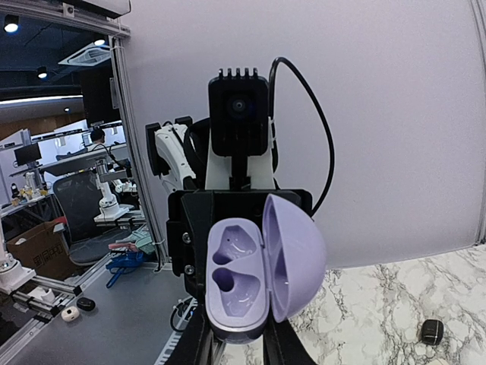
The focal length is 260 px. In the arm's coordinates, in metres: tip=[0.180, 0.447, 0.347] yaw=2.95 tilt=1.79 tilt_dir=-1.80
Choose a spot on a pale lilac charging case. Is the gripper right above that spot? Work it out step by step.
Pale lilac charging case: pixel (255, 273)
Going straight down, the gripper lands at: (239, 313)
Error right in the picture ≈ 0.008 m
Error up in the picture ≈ -0.005 m, after correcting for the viewing angle (in raw pixels, the point is above the landing spot)
Picture right, in the arm's axes = (cos(yaw), sin(yaw)) = (cos(2.95), sin(2.95)) = (-0.982, 0.190)
Picture up, in the arm's axes = (-sin(yaw), cos(yaw)) = (-0.190, -0.982)
Move = error right × picture right + error up × picture up = 0.008 × (-0.982, 0.190) + (-0.005) × (-0.190, -0.982) = (-0.007, 0.006) m
Goal = tip + move = (0.180, 0.447) + (-0.007, 0.006) = (0.173, 0.453) m
Length of the move = √((-0.007)² + 0.006²) = 0.009 m
Lined up (within 0.02 m)? 0.009 < 0.02, so yes
